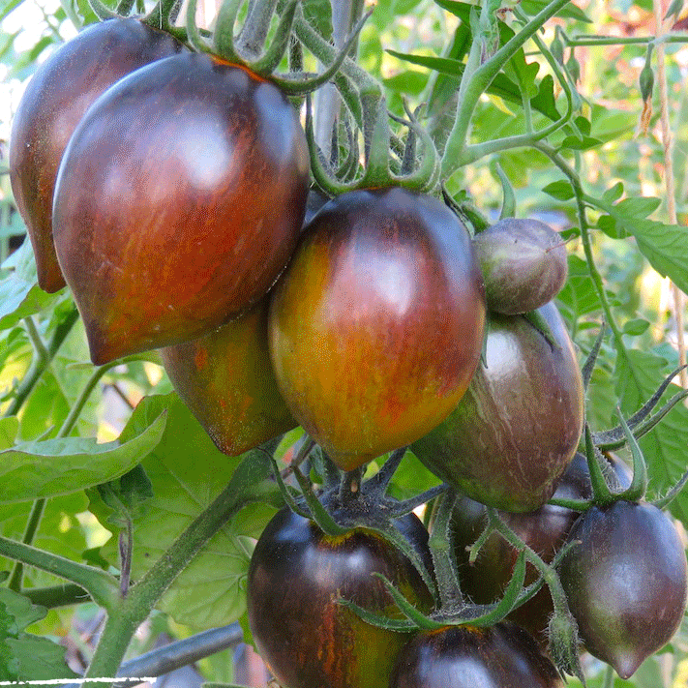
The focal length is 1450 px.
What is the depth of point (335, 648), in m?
0.24
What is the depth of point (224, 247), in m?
0.19
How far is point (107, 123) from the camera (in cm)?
19.3
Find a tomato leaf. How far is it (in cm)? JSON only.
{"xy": [24, 466], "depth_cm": 24.8}
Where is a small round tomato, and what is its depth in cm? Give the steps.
Pixel: (178, 203)
Endpoints: (99, 364), (243, 69)
Apparent span = √((243 - 99)² + (364 - 69)²) = 328 px
Real span ≈ 4.4 cm
Distance from the camera = focal length · real span / apparent span = 1450 · 4.4 / 328 = 19.5 cm
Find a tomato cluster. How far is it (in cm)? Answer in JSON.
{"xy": [360, 391], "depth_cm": 20.1}
